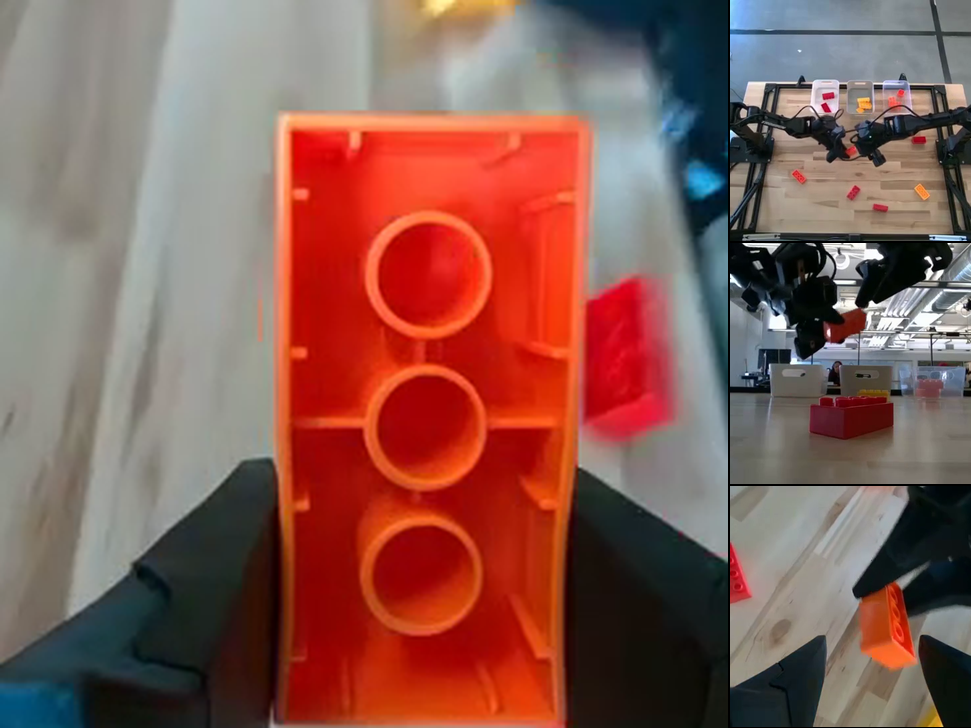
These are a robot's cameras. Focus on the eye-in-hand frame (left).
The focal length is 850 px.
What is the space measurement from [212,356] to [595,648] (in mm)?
173

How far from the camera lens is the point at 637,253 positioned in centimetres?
43.1

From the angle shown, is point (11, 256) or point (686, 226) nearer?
point (11, 256)

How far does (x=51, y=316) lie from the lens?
21.1 centimetres

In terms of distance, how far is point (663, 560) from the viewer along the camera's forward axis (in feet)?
0.261

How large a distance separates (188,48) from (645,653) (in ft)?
0.850

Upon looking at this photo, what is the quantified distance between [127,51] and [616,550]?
0.777ft

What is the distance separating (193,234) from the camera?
0.251 meters

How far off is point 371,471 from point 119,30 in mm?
223

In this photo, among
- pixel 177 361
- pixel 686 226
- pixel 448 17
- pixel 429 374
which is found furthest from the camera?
pixel 686 226

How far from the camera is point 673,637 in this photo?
68 mm

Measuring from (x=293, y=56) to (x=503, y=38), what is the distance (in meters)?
0.158

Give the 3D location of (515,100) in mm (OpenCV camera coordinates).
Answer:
(73, -127, 414)

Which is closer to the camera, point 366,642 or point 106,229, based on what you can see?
point 366,642

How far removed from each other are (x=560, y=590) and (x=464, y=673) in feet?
0.047

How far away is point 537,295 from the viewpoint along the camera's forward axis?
88mm

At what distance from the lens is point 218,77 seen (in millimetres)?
285

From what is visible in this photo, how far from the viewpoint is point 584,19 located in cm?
50.7

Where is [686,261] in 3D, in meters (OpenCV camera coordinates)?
(0.175, -0.056, 0.468)

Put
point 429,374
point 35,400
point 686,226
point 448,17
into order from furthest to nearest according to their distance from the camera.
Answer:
point 686,226 → point 448,17 → point 35,400 → point 429,374

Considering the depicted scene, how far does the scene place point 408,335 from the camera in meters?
0.085

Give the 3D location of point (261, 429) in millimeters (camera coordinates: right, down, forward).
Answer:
(-29, 18, 240)

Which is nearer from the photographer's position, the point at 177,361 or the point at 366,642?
the point at 366,642
